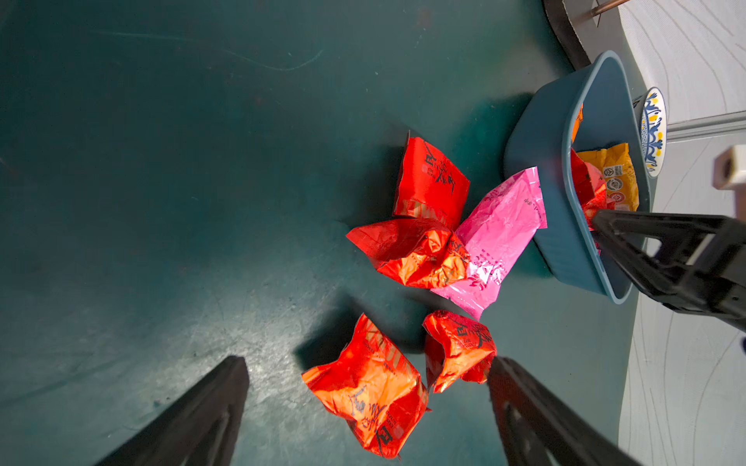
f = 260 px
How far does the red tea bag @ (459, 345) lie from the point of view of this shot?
183 mm

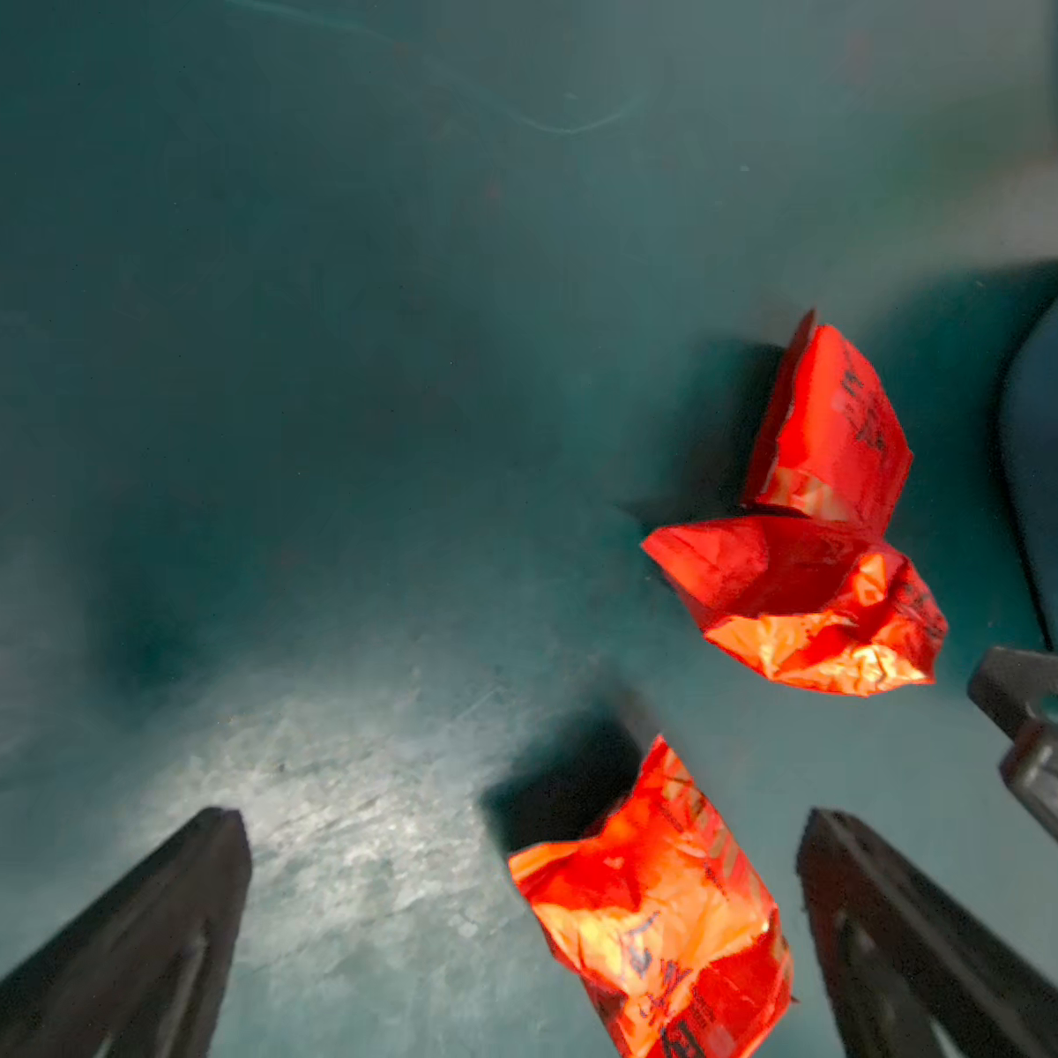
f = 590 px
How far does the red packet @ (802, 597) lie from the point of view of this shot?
150 mm

